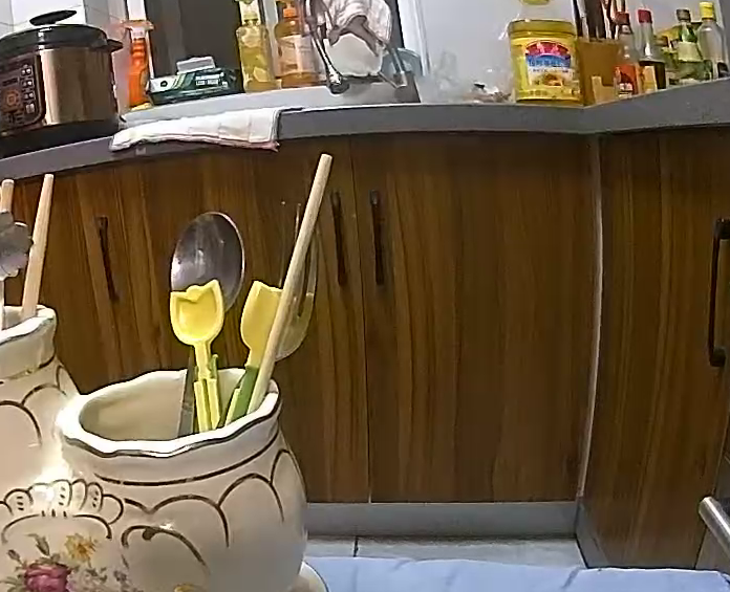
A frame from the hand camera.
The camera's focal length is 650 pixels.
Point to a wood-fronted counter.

(420,122)

